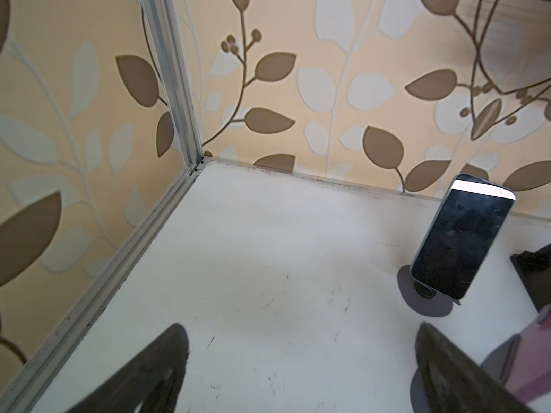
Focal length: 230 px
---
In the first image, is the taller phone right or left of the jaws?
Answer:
right
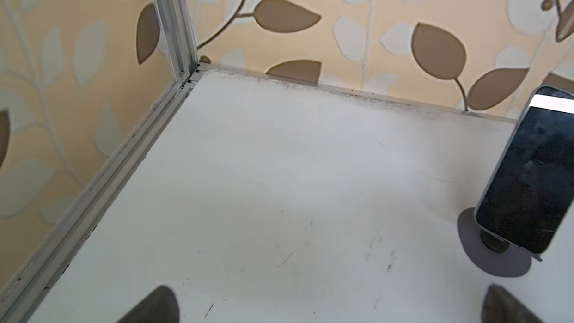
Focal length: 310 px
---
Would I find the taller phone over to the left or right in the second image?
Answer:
right
